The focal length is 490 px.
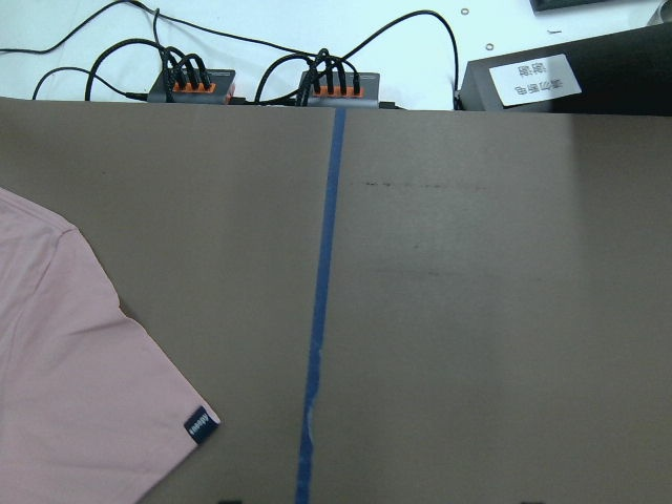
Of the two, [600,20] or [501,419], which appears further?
[600,20]

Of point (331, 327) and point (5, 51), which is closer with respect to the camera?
point (331, 327)

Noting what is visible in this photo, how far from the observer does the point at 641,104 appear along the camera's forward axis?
480mm

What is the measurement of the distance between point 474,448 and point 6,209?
0.45 m

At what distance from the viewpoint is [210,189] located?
1.445 feet

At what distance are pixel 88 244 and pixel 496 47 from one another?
19.88 inches

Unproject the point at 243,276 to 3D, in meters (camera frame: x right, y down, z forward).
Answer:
(-0.080, 0.022, 0.410)

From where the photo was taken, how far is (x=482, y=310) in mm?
387

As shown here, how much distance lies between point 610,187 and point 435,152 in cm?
15.1

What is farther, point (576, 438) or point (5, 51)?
point (5, 51)

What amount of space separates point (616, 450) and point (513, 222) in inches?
7.35

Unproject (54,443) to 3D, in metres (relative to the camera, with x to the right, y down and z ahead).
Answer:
(-0.219, 0.149, 0.374)

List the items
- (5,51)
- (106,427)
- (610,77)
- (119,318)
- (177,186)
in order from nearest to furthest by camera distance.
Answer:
(106,427)
(119,318)
(177,186)
(610,77)
(5,51)

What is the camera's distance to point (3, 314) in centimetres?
41.2

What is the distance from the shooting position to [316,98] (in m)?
0.55

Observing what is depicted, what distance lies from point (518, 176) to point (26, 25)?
679mm

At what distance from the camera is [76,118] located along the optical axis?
0.48 metres

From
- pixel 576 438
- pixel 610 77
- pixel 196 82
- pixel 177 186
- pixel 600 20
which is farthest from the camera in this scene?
pixel 600 20

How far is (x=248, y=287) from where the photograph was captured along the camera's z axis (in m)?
0.41

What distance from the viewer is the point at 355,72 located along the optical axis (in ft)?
1.73

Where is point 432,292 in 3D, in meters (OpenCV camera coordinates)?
(0.077, 0.034, 0.395)

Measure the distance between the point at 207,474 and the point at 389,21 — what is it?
1.796ft

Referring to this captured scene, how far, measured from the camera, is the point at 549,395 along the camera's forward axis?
362mm
